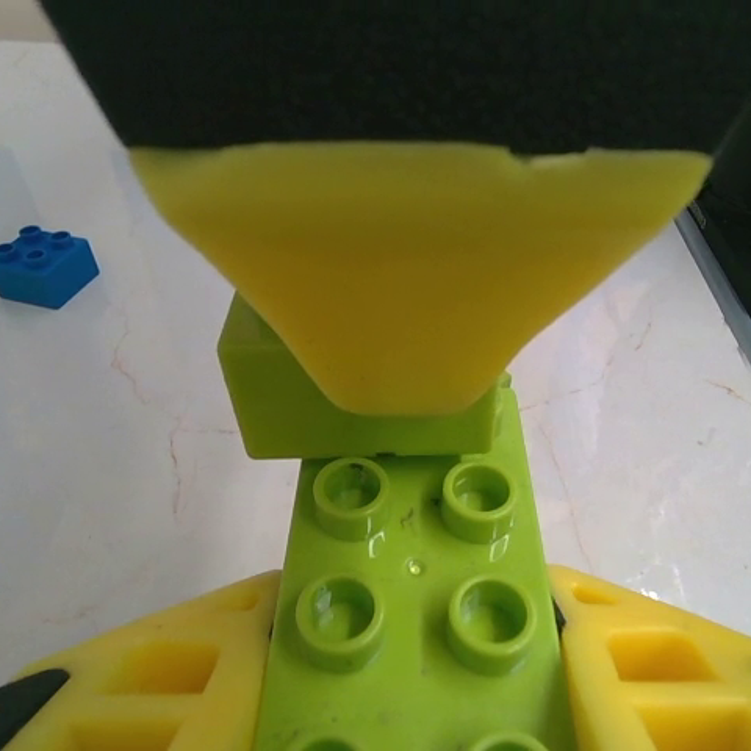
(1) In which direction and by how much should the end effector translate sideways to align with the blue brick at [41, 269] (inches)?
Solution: Estimate: 6.3 in left.
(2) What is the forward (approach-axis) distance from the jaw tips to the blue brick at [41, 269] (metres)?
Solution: Approximately 0.188 m.
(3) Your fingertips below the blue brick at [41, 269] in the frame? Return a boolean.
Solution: True.
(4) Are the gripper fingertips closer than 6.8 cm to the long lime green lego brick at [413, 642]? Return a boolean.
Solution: true
